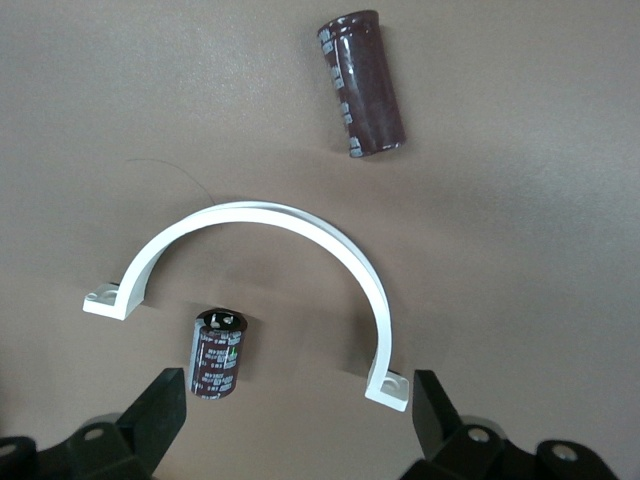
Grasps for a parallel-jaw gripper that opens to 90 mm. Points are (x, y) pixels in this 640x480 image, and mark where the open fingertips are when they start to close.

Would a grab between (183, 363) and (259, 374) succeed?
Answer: Yes

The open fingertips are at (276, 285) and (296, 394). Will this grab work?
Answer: No

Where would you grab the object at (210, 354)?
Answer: [[182, 338], [261, 356]]

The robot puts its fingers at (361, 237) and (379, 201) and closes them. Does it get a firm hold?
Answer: No

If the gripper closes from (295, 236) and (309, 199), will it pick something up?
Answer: Yes

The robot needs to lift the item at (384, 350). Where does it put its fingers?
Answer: [[285, 238], [300, 189]]

